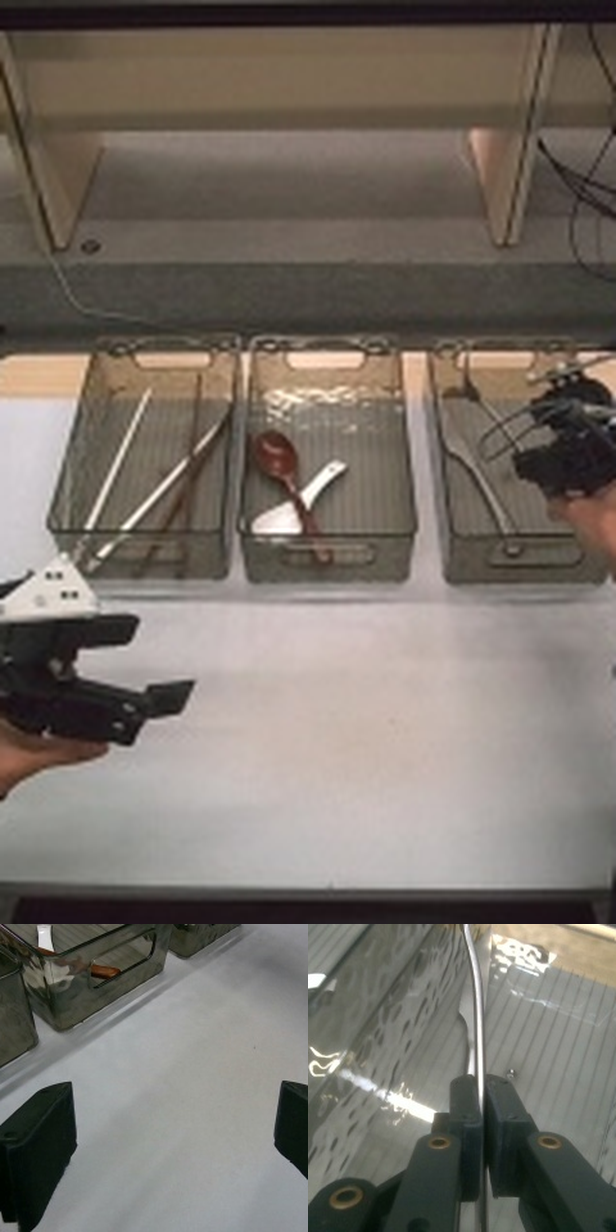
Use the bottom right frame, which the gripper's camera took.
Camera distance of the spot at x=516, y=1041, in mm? Depth: 218 millimeters.
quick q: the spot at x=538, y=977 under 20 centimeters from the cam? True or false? false
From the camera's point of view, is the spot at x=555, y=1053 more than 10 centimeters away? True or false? true
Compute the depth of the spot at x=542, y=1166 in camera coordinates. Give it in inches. 2.4 inches or so.
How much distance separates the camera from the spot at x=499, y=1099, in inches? Maybe 3.4 inches.
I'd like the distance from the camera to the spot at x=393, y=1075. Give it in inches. I'd estimate 7.6 inches.
